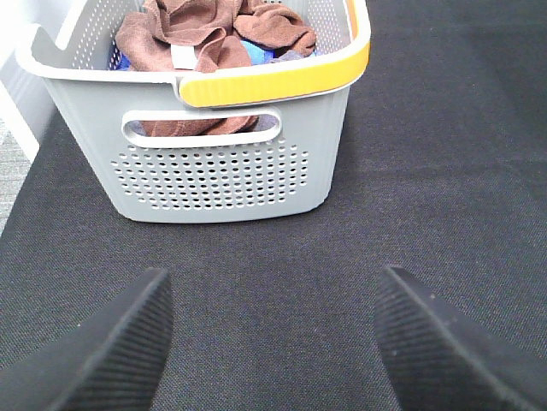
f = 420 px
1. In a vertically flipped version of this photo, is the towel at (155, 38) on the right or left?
left
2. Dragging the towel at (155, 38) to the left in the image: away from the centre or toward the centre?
away from the centre
